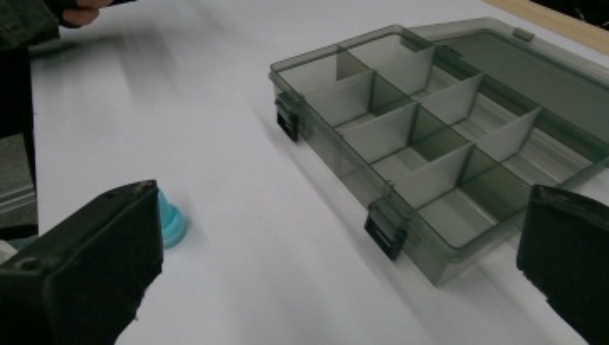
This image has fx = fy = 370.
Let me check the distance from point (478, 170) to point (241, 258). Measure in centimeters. 15.3
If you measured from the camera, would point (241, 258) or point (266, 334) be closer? point (266, 334)
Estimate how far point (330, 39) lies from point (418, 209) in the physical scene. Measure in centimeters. 23.7
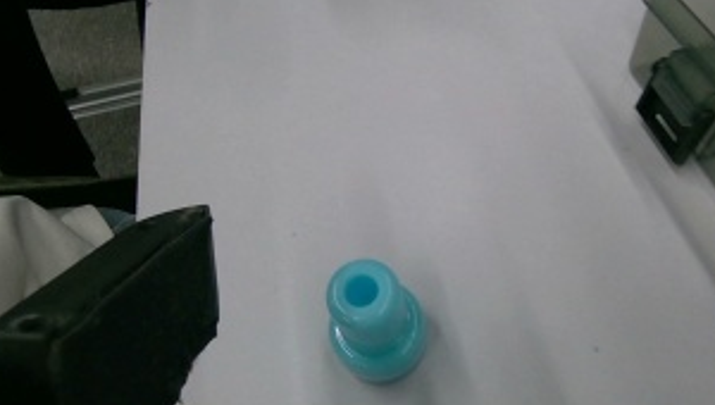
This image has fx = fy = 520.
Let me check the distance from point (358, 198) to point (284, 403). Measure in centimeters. 6.8
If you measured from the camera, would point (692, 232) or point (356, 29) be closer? point (692, 232)
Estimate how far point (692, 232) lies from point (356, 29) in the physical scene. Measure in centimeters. 15.3
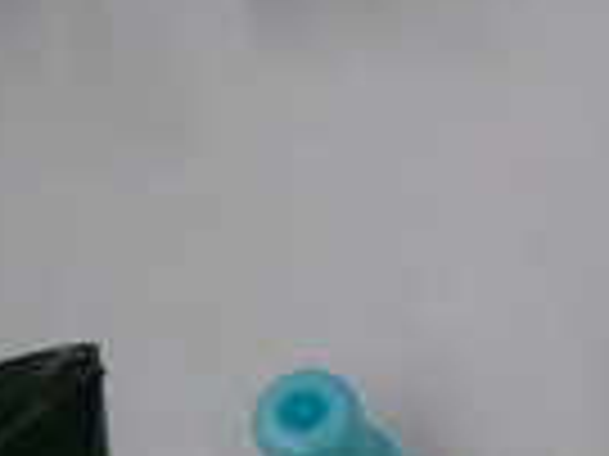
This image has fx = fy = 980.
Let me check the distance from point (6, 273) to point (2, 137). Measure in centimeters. 5.0
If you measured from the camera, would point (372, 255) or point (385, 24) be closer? point (372, 255)
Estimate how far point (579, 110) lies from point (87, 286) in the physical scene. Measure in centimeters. 12.8
